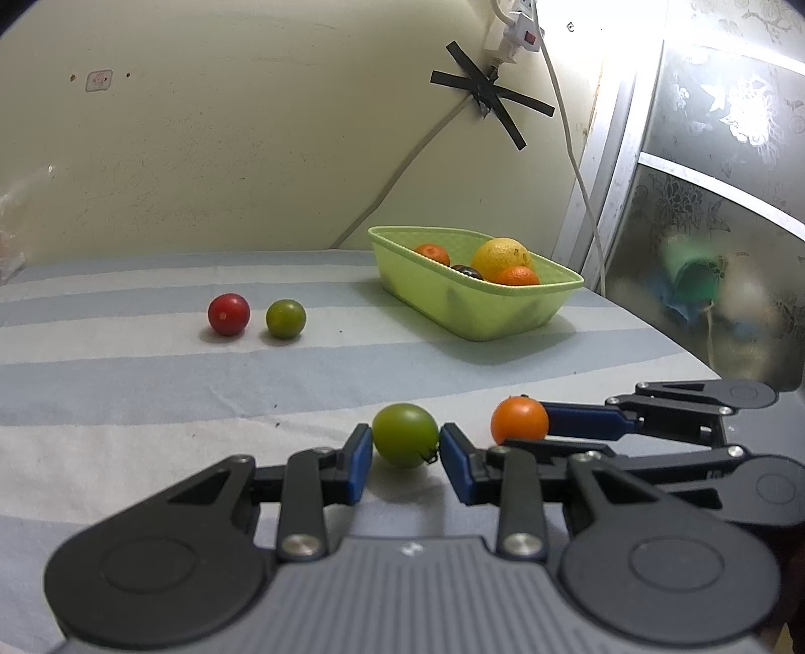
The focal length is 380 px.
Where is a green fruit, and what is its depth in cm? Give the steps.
Position in the image: (403, 430)
Opposite edges: (405, 403), (405, 468)
Span in pixels = 468 − 403 = 65 px
Actual span ≈ 2.9 cm
Distance = focal length × actual span / span in pixels = 380 × 2.9 / 65 = 17.0 cm
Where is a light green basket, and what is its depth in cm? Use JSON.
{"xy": [476, 310], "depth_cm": 28.0}
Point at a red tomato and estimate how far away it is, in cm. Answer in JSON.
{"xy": [227, 312], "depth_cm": 22.8}
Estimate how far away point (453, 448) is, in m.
0.13
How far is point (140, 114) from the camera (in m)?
0.28
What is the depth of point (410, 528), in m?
0.14
